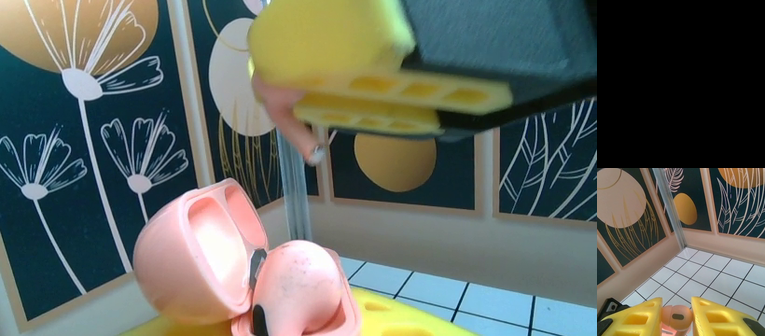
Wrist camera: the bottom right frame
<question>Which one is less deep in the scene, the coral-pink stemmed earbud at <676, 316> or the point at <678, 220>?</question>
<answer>the coral-pink stemmed earbud at <676, 316></answer>
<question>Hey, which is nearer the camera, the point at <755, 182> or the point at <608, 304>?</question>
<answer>the point at <608, 304></answer>
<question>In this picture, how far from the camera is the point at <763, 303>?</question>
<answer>0.459 m</answer>
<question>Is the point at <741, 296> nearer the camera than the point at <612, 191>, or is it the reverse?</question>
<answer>the point at <741, 296></answer>
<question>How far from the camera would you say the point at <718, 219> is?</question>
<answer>0.644 m</answer>
